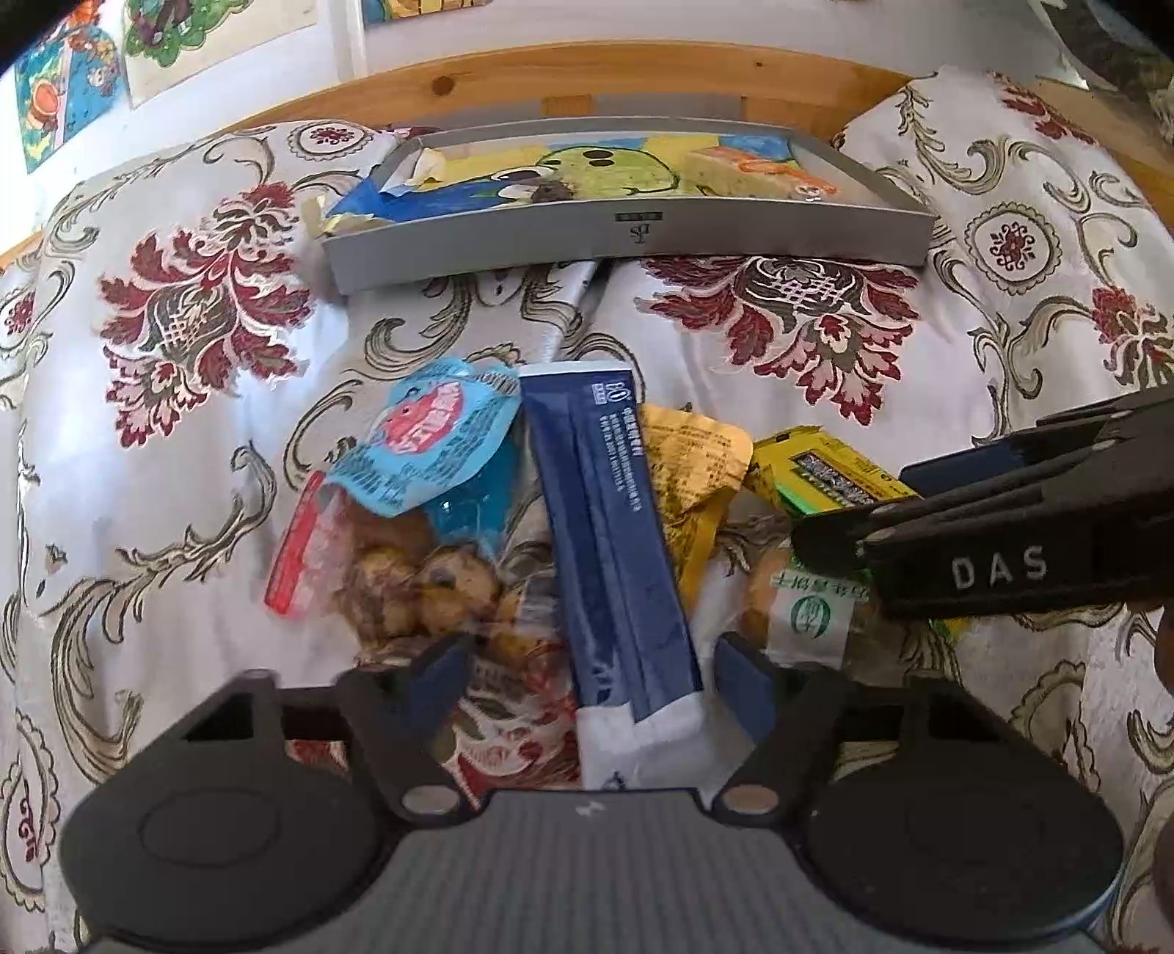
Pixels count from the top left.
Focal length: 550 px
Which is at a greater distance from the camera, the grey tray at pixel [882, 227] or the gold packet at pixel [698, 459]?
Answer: the grey tray
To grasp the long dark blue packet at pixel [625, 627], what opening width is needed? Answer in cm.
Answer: 3.3 centimetres
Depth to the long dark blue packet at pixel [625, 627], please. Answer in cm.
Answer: 15.2 centimetres
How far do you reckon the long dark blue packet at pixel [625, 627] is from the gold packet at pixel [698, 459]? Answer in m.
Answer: 0.070 metres
